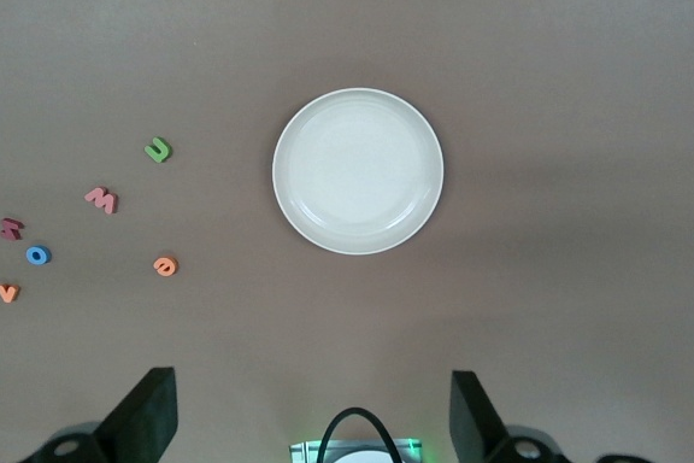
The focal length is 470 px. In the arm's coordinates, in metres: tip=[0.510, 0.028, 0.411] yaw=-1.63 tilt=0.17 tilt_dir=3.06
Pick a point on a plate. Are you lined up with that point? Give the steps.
Plate: pixel (358, 158)
Spot straight below the gripper: (337, 164)
Error right in the image ≈ 0.025 m
Error up in the image ≈ 0.007 m
Image right, in the arm's axes = (cos(yaw), sin(yaw)) = (cos(-1.63), sin(-1.63)) = (-0.059, -0.998)
Image up, in the arm's axes = (-sin(yaw), cos(yaw)) = (0.998, -0.059)
Move = error right · image right + error up · image up = 0.025 · (-0.059, -0.998) + 0.007 · (0.998, -0.059) = (0.006, -0.025) m
New position = tip + move = (0.510, 0.028) + (0.006, -0.025) = (0.516, 0.003) m
Length of the move = √(0.006² + (-0.025)²) = 0.026 m
Lined up (within 0.02 m)? 0.026 ≥ 0.02, so no
